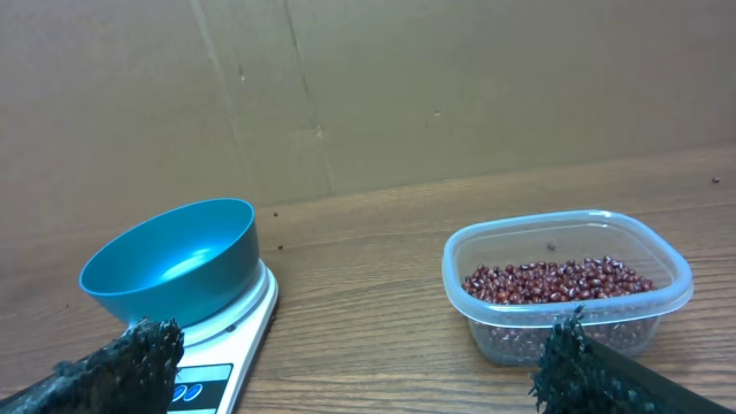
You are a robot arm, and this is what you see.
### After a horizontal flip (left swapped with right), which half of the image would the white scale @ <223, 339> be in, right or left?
Right.

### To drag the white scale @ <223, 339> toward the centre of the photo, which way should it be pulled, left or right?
Right.

